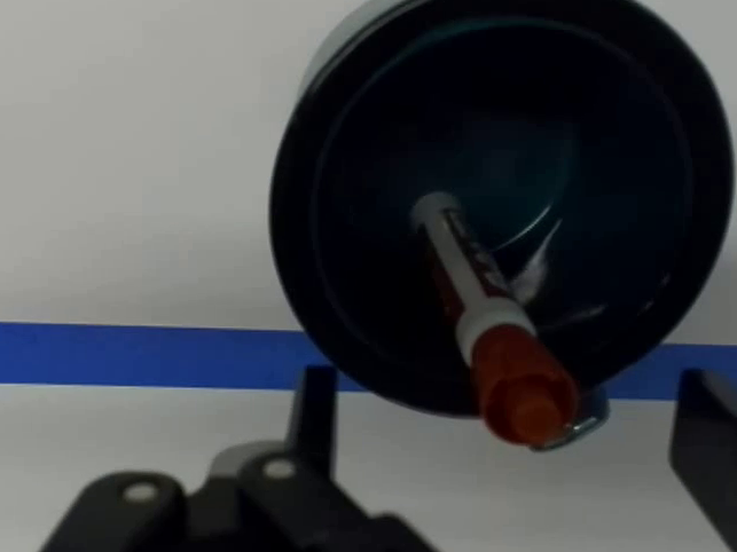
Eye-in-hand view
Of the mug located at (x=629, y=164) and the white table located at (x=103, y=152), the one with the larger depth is the white table.
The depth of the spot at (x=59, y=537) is 4.0 inches.
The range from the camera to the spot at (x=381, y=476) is 12.7 inches.
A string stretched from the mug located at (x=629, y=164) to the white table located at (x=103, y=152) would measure 6.3 inches.
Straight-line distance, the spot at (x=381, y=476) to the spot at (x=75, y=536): 9.0 inches.
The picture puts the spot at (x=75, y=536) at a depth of 4.0 inches.
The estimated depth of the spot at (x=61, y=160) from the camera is 10.5 inches.
